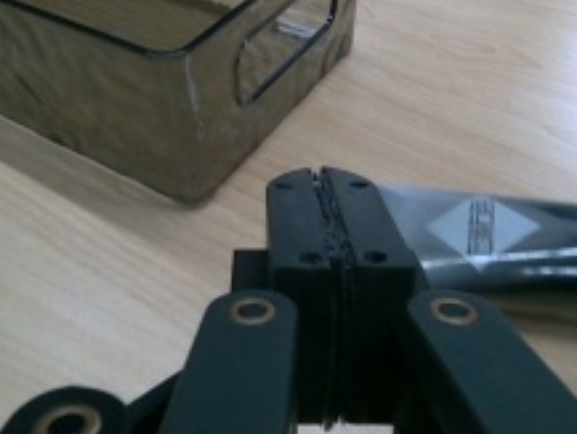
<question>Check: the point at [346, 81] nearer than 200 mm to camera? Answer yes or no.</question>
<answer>No</answer>
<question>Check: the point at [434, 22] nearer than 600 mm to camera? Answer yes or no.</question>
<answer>Yes</answer>
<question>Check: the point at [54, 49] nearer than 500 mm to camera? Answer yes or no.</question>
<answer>Yes</answer>
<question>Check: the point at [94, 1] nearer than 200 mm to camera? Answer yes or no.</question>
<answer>No</answer>
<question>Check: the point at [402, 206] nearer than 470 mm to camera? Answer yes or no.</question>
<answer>Yes</answer>
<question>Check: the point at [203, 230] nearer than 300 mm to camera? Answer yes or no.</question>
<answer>Yes</answer>
